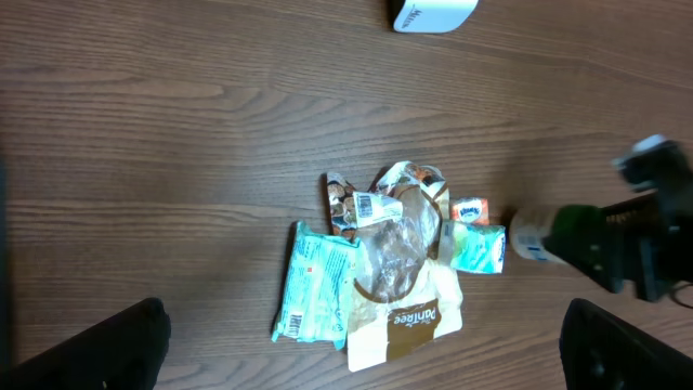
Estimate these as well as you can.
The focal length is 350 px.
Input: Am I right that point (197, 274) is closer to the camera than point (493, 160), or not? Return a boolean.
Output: True
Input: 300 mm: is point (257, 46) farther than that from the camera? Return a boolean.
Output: True
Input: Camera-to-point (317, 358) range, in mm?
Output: Roughly 386 mm.
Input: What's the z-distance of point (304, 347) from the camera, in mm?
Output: It's roughly 383 mm from the lens.
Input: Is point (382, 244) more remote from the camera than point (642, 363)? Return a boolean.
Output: True
